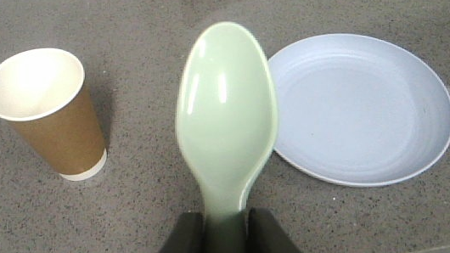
(1) How much length does the brown paper cup @ (46, 114) have? Report lengths in millimeters. Answer in a sentence.
Solution: From one end to the other, the brown paper cup @ (46, 114) is roughly 137 mm.
(2) Looking at the picture, what's the actual width of the brown paper cup @ (46, 114)? Report lengths in millimeters. Answer in a sentence.
Solution: Measured across, the brown paper cup @ (46, 114) comes to 80 mm.
(3) Identify whichever of the mint spoon @ (226, 114) and the pale blue plate @ (362, 110) lies farther from the camera. Answer in a sentence.
Solution: Comparing how far the mint spoon @ (226, 114) and the pale blue plate @ (362, 110) are from the camera, the farther is the pale blue plate.
